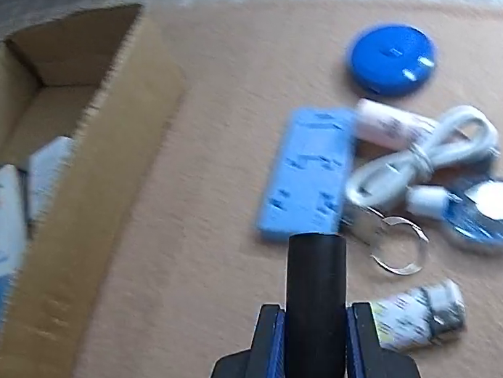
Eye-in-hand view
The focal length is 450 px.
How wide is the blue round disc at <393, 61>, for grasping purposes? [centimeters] Approx. 5.1 cm.
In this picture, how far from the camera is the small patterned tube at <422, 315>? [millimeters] Approx. 177 mm.
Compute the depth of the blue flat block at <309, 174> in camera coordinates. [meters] Approx. 0.223 m.
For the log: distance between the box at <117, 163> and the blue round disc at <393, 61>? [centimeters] Approx. 15.9 cm.
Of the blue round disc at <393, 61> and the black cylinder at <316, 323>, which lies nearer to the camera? The black cylinder.
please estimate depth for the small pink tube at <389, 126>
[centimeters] Approx. 21.1 cm.
